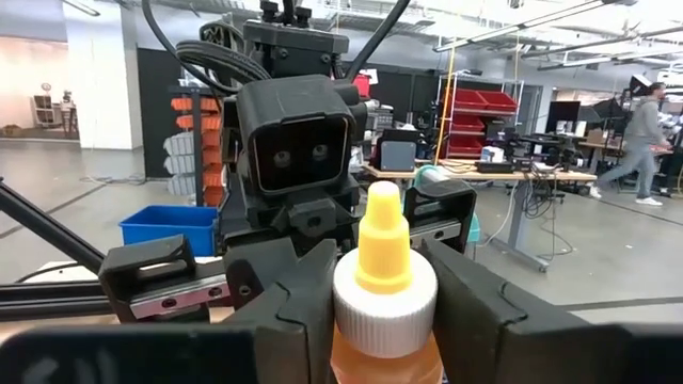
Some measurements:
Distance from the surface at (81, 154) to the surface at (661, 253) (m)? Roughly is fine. 6.74m
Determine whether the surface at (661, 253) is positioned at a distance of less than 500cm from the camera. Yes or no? yes
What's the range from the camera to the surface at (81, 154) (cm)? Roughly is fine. 464cm
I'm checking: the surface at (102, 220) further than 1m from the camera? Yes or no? yes
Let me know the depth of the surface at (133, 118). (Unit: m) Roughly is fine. 4.66m
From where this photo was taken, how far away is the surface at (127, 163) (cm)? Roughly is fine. 446cm
